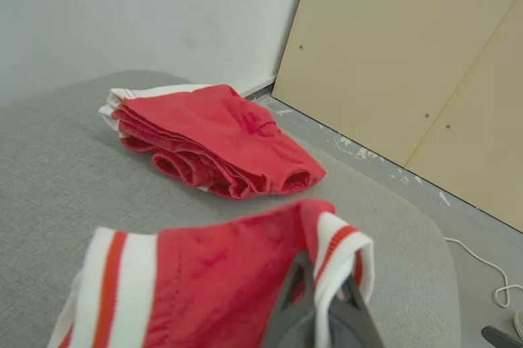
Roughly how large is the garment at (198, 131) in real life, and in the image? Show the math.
Real span ~ 16.4 cm
Edges: (134, 90), (295, 192)
Span in pixels = sqrt((295 - 134)**2 + (192 - 90)**2) = 191 px
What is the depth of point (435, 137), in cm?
123.7
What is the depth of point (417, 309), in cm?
30.7
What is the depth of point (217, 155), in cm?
24.8
